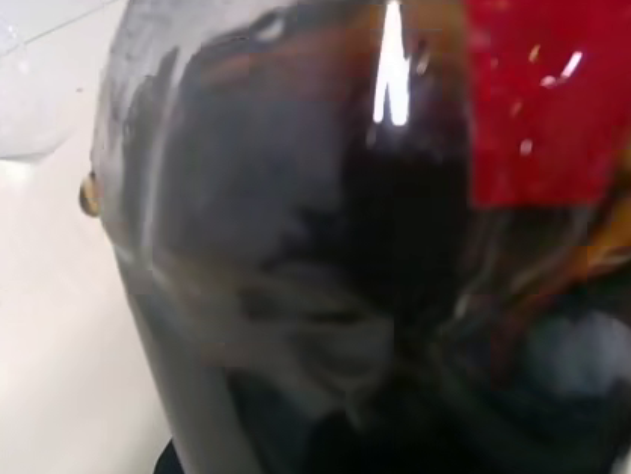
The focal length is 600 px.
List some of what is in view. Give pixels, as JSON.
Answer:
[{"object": "drink", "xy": [420, 405]}]

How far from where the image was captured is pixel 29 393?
6.46 inches

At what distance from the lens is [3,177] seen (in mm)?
253

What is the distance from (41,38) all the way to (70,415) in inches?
12.71

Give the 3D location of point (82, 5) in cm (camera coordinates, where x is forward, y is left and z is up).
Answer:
(47.3, 18.4, 18.2)

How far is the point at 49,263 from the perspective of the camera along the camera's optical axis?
0.210 meters

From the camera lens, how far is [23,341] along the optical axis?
0.587 feet

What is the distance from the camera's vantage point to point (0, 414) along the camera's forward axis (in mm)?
158

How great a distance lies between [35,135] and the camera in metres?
0.283

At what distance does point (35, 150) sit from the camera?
10.75 inches

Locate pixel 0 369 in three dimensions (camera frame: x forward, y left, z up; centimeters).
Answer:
(17.0, 9.3, -3.9)

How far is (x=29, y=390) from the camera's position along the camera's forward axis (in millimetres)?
165
